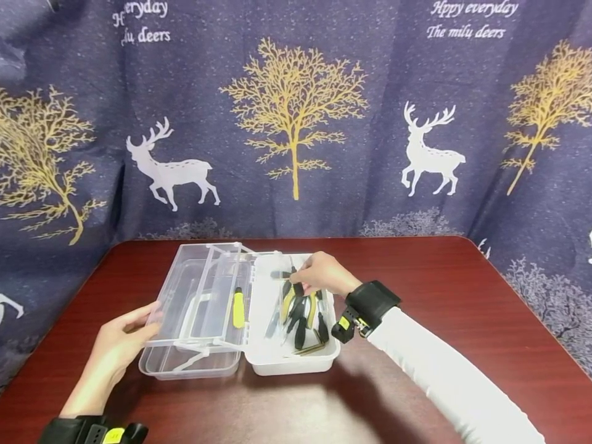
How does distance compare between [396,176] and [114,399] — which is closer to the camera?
[114,399]

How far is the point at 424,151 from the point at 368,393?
0.581 meters

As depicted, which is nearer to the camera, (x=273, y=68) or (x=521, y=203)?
(x=273, y=68)

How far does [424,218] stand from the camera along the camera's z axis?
80.2cm

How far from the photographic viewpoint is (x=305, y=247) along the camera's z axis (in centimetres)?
87.8

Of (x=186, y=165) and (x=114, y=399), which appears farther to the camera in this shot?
(x=186, y=165)

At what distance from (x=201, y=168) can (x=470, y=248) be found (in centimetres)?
76.7

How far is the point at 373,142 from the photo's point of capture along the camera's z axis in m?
0.648

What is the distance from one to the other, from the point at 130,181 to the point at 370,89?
55.6cm

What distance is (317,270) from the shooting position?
0.450 m

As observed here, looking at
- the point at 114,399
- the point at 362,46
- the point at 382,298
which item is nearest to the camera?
the point at 382,298

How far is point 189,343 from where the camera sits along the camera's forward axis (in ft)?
1.459

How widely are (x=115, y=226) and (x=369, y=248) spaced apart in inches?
27.28

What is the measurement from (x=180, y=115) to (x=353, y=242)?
0.567m

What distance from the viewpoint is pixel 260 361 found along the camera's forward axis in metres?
0.496

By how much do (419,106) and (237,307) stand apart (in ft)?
1.969

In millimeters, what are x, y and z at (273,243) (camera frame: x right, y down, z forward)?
(-66, 71, 876)

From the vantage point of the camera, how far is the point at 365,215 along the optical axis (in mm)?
792

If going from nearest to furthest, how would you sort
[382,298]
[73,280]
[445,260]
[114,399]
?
[382,298] < [114,399] < [73,280] < [445,260]

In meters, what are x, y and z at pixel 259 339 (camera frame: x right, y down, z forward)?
(-0.070, 0.251, 0.557)

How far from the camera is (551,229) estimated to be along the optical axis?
58.0 cm

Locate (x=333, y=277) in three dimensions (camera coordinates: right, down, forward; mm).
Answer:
(57, 93, 435)

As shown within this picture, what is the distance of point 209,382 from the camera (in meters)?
0.497
